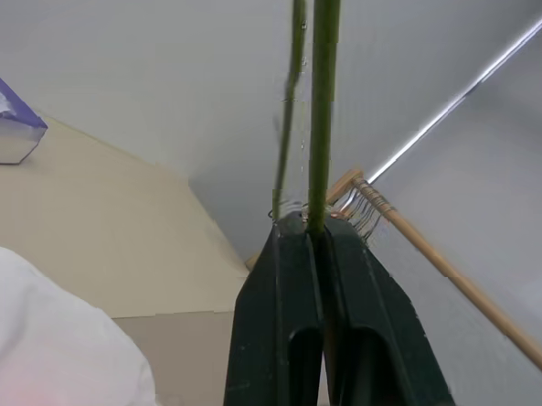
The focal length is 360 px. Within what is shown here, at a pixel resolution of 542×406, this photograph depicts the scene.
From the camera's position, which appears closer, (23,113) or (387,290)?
(387,290)

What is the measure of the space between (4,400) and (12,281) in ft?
0.260

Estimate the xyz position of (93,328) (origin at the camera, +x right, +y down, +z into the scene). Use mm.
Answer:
(-135, 96, 269)

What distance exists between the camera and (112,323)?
0.282 m

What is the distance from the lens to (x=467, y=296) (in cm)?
67.9

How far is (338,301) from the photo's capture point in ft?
0.209

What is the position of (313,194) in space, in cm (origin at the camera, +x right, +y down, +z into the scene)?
(0.9, -0.2, 8.1)

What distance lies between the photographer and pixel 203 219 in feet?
2.920

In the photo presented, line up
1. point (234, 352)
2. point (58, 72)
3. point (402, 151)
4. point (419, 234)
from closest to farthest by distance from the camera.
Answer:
point (234, 352) < point (58, 72) < point (419, 234) < point (402, 151)

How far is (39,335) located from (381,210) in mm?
662

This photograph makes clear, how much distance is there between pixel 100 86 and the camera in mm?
569

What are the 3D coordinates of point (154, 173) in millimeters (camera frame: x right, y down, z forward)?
(-256, -65, 780)

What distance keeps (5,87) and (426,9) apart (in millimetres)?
929

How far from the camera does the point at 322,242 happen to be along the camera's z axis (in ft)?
0.259

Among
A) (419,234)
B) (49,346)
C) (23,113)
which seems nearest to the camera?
(49,346)

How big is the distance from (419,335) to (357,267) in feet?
0.052

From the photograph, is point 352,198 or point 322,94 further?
point 352,198

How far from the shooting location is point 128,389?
0.258 m

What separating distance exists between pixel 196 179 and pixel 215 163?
0.062 m

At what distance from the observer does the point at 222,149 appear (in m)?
0.851

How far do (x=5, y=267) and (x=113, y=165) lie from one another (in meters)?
0.470

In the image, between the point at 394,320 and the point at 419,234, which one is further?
the point at 419,234

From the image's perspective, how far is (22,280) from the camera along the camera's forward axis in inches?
9.87
